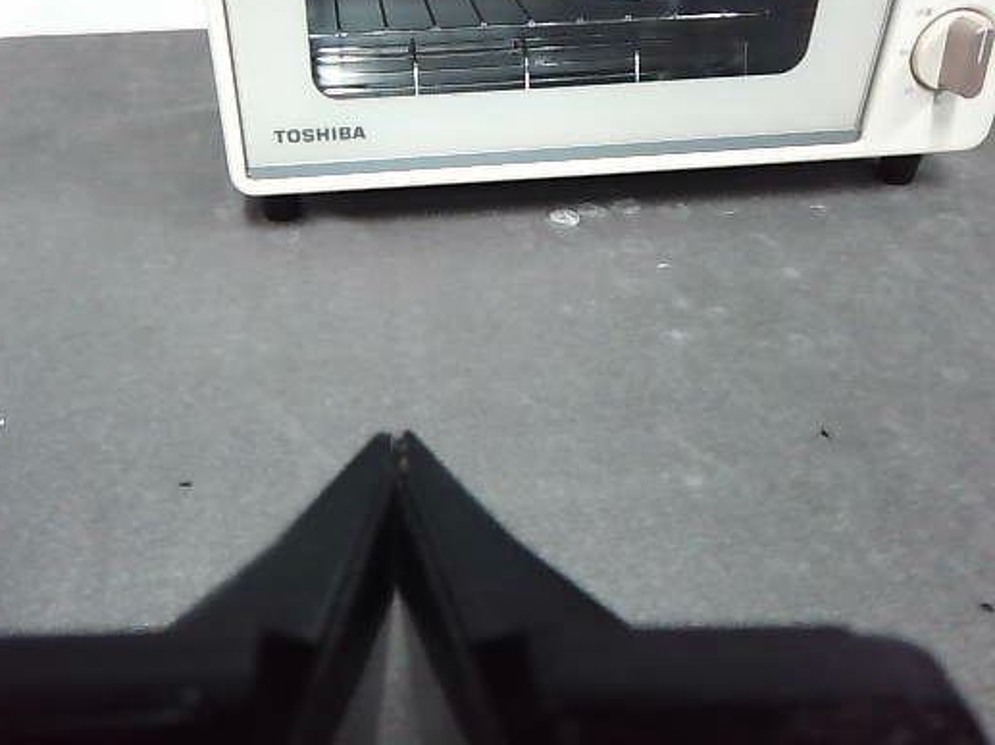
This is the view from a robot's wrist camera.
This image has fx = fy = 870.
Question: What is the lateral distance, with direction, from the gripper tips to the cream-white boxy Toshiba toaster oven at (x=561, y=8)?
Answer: right by 71 mm

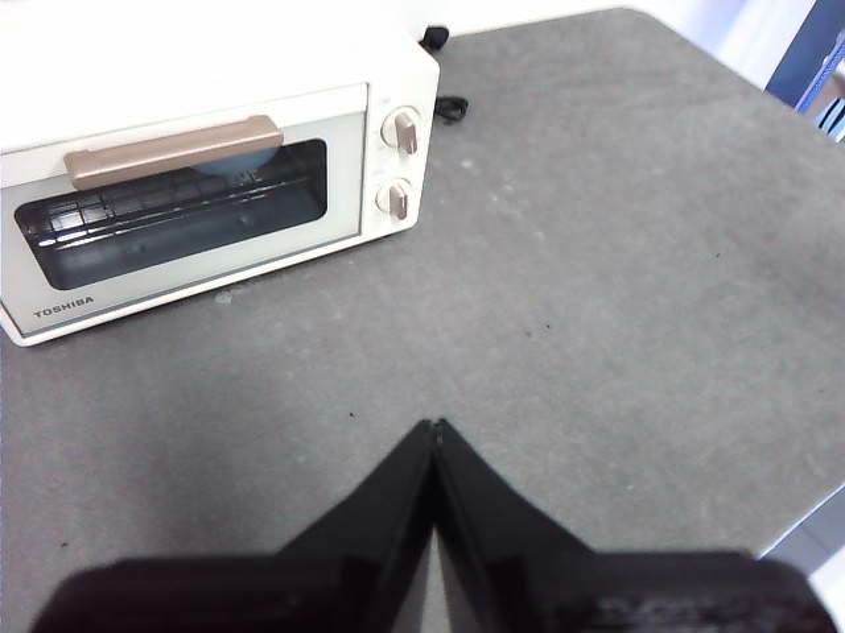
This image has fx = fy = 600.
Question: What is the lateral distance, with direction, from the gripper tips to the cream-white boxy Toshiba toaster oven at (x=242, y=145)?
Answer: left by 130 mm

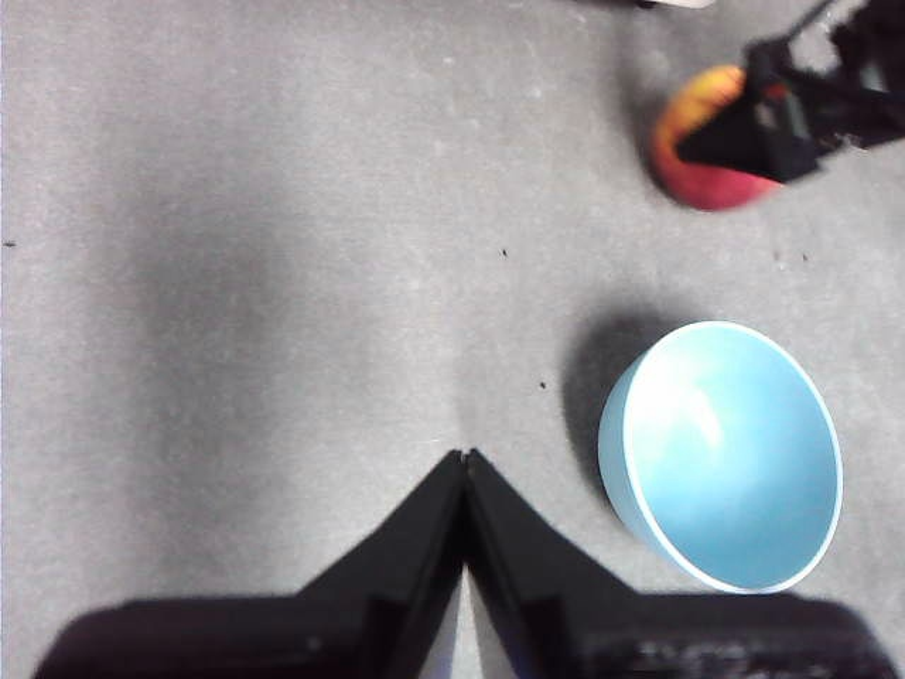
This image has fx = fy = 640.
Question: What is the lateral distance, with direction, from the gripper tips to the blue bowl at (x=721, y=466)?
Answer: right by 136 mm

